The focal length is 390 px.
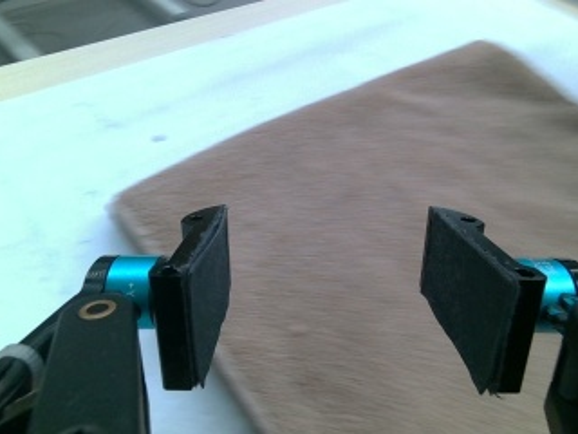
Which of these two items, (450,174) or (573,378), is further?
(450,174)

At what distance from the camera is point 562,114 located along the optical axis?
321 mm

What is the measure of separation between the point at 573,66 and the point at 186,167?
16.22 inches

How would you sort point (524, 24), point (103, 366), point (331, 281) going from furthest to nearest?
1. point (524, 24)
2. point (331, 281)
3. point (103, 366)

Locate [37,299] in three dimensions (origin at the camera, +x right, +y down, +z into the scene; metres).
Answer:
(-0.120, 0.039, 0.186)

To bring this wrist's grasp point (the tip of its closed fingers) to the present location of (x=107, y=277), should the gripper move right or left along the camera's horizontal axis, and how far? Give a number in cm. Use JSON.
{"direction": "left", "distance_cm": 4.6}

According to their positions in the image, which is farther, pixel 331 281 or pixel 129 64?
pixel 129 64

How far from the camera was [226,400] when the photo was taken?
0.168 metres

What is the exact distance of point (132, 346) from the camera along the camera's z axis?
60mm

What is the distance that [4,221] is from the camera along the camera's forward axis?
21.1 cm

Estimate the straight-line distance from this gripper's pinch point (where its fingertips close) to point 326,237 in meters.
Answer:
0.115

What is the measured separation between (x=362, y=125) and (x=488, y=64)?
0.148 m

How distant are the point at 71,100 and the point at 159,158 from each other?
90 mm

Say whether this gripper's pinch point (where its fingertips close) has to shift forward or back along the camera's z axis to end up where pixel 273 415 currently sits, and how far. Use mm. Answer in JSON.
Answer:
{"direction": "forward", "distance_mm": 53}

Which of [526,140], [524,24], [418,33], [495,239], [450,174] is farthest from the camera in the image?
[524,24]

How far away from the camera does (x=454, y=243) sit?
90 millimetres

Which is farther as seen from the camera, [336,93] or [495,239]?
[336,93]

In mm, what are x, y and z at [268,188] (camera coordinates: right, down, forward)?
(-13, -18, 247)

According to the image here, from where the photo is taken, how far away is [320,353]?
0.185 m

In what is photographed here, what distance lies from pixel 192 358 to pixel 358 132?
24.5cm

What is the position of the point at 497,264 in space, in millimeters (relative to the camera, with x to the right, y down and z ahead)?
(40, 9, 74)

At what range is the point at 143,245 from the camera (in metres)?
0.211

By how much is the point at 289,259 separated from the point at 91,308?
5.98 inches

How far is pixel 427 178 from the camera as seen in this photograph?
0.270 meters

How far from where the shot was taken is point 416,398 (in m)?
0.177

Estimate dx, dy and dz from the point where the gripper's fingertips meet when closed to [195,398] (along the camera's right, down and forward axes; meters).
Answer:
(-0.049, 0.070, 0.053)

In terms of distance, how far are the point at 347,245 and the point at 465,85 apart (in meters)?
0.202
